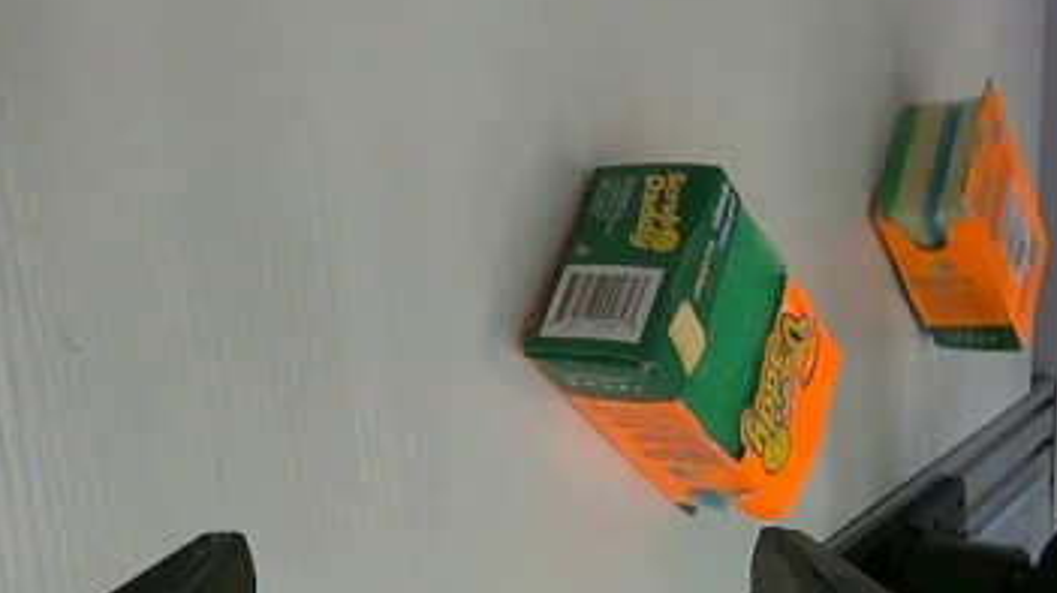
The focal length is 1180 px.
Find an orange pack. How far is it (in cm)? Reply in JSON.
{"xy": [962, 221], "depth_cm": 53.1}
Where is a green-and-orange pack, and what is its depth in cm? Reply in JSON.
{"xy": [688, 335], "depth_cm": 34.8}
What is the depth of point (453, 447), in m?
0.346
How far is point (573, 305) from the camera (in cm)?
35.7
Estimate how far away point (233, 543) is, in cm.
14.5
